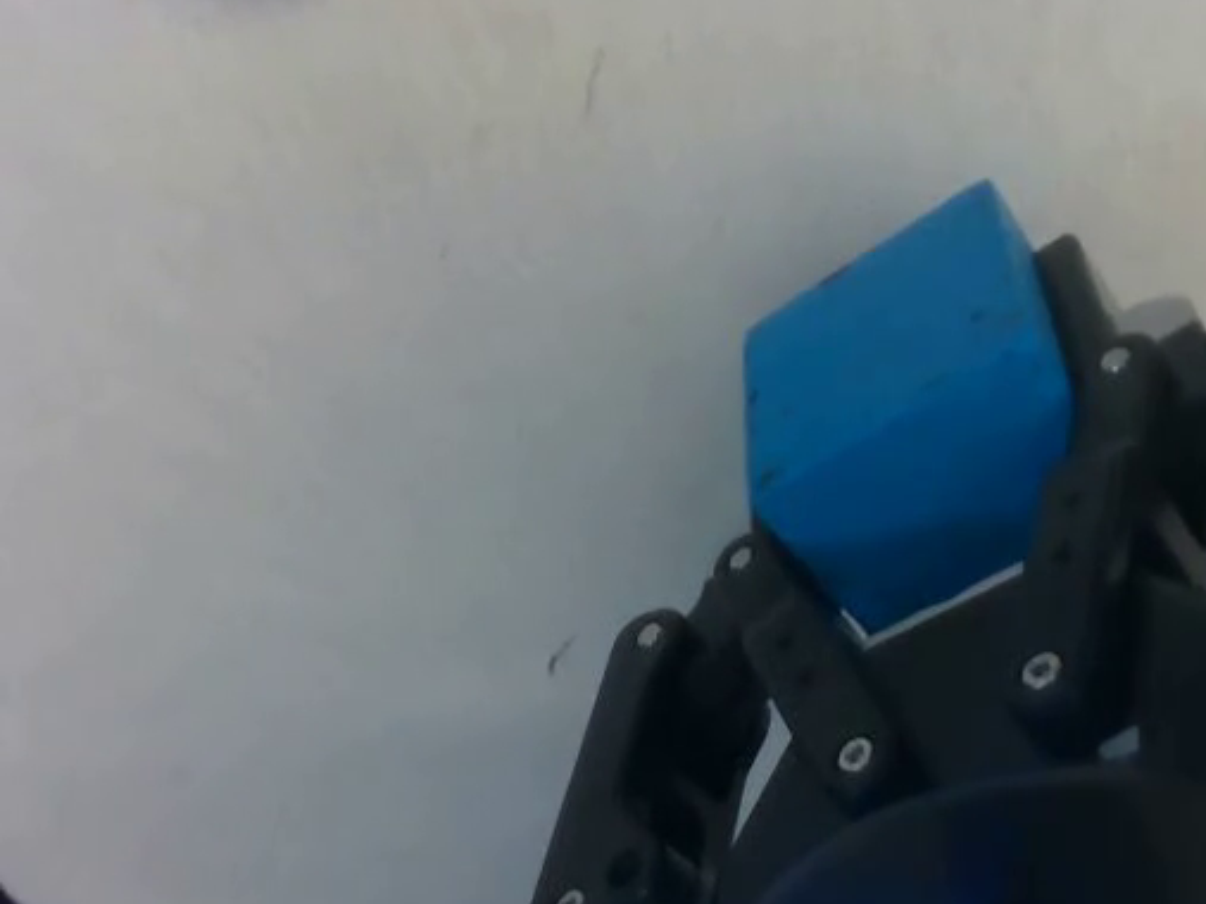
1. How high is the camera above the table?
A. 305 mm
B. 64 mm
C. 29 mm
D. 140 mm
A
